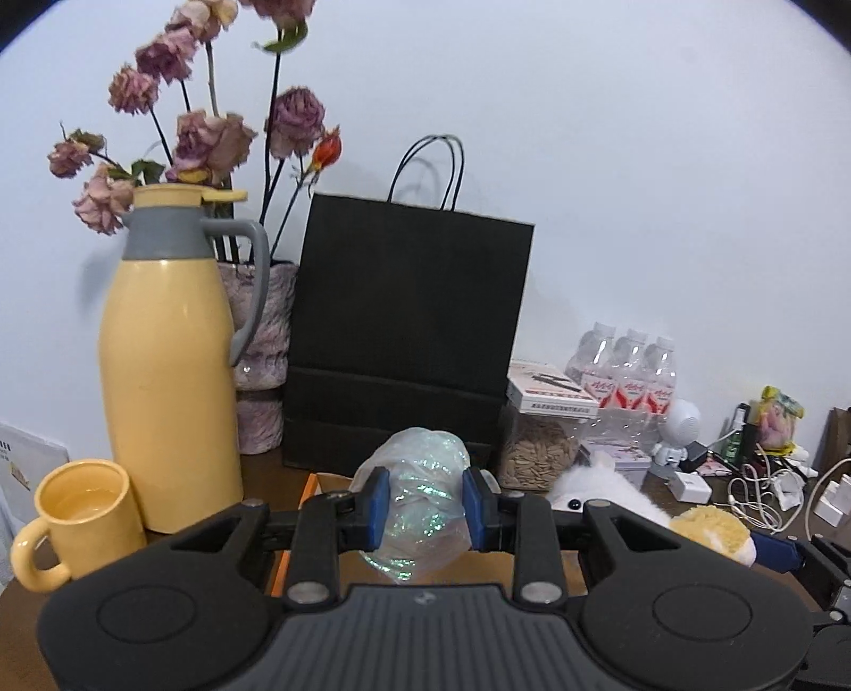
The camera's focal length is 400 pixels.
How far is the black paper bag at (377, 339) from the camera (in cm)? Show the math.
Real size ≈ 25.0 cm
Edges: (291, 325), (509, 361)
Size in the image = √((509 − 291)² + (361 − 325)²) = 221 px
Depth = focal length × real size / size in the image = 400 × 25.0 / 221 = 45.2 cm
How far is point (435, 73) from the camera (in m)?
0.43
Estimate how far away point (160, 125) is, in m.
0.40
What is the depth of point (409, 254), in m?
0.41
